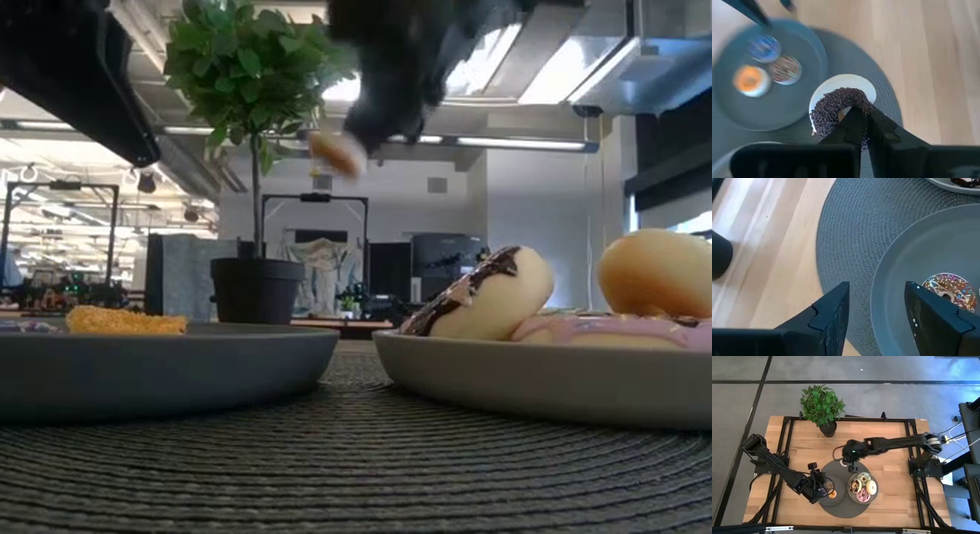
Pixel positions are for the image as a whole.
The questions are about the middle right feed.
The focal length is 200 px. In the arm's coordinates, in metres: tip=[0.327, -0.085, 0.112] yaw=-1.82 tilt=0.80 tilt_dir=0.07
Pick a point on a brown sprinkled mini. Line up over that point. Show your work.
Brown sprinkled mini: at (951, 291)
Spot straight below the gripper: (896, 313)
Gap right in the picture: about 0.054 m
Gap up in the picture: about 0.016 m
Picture right, in the arm's axes = (cos(yaw), sin(yaw)) = (cos(-1.82), sin(-1.82)) = (-0.247, -0.969)
Picture up, in the arm's axes = (-sin(yaw), cos(yaw)) = (0.969, -0.247)
Move = gap right * picture right + gap up * picture up = 0.054 * (-0.247, -0.969) + 0.016 * (0.969, -0.247) = (0.002, -0.056) m
Target = tip + move = (0.327, -0.085) + (0.002, -0.056) = (0.329, -0.141) m
Length of the move = sqrt(0.002^2 + (-0.056)^2) = 0.056 m
Lined up to begin with (within 0.02 m)? 0.056 >= 0.02, so no
